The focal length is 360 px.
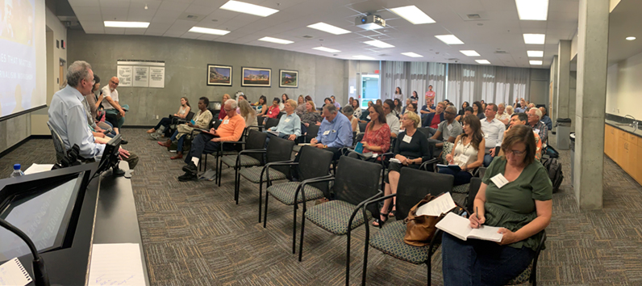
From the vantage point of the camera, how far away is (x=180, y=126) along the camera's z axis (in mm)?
6559

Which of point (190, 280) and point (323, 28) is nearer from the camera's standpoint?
point (190, 280)

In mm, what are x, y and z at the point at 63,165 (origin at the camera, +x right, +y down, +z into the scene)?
(-1552, 134, 2150)

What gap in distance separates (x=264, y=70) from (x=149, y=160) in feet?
24.9

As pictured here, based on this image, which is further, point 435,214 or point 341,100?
point 341,100

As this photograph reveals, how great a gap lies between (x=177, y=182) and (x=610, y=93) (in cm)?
1376

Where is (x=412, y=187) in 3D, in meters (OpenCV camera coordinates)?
(0.68, 0.33, 2.65)

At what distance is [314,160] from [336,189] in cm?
49

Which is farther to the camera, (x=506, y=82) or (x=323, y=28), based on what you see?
(x=506, y=82)

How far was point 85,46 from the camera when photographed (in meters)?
10.7

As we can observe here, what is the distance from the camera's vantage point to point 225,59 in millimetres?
12414

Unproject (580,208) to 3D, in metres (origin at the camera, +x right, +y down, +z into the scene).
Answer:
(3.10, 0.79, 4.27)

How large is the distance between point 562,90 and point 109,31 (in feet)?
42.2

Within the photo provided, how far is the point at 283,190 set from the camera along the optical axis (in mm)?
3371

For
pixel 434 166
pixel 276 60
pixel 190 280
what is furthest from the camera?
pixel 276 60

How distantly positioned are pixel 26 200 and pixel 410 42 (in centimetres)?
1082

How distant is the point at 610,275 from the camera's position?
2729 mm

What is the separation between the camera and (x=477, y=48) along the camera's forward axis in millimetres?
11727

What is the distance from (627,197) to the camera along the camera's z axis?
476cm

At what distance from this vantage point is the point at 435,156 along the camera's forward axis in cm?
502

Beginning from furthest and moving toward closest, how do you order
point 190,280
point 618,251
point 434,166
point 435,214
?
1. point 434,166
2. point 618,251
3. point 190,280
4. point 435,214

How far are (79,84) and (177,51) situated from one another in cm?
986

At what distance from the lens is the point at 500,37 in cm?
945
